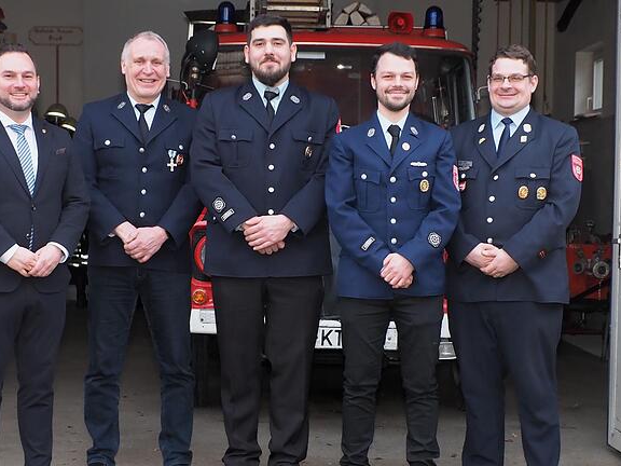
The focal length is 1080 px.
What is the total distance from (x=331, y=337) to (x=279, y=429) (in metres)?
1.23

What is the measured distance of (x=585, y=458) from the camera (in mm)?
5588

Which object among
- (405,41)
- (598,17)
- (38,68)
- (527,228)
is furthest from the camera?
(38,68)

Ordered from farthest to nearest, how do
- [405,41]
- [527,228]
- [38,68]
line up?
[38,68] > [405,41] > [527,228]

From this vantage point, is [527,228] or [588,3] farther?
[588,3]

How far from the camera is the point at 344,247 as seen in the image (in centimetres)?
452

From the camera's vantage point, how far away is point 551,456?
14.8ft

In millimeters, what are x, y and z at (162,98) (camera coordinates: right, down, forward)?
(-680, -616, 4917)

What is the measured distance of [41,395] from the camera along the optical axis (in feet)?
14.6

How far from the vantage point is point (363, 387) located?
456 cm

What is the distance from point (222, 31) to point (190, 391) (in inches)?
115

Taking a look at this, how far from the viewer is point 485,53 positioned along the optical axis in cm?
1395

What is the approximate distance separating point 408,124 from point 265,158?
0.63m

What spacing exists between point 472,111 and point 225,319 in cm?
276

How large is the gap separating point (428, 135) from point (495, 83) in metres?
0.36

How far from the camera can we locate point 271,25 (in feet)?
14.8

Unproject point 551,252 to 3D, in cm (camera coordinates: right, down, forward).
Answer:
(101, 8, 453)

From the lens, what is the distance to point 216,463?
5292 millimetres

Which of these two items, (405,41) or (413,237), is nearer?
(413,237)

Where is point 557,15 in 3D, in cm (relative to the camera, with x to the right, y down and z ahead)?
(316, -278, 1387)

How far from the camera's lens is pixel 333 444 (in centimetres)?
578

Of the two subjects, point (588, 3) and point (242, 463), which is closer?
point (242, 463)

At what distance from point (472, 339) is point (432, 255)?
1.45 ft
